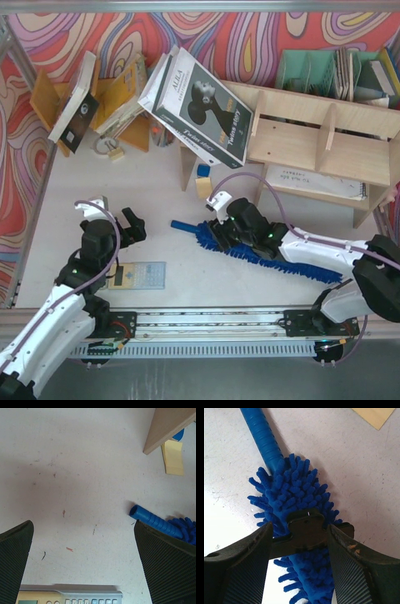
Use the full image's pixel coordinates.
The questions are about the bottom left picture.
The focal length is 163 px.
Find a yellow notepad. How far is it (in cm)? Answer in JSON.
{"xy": [172, 457], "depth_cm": 34.8}
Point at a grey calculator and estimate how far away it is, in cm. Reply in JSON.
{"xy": [72, 596], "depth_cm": 21.5}
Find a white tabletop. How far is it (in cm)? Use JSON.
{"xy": [77, 467], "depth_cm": 27.5}
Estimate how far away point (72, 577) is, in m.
0.23
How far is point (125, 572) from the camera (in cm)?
26.3
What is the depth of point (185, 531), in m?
0.28
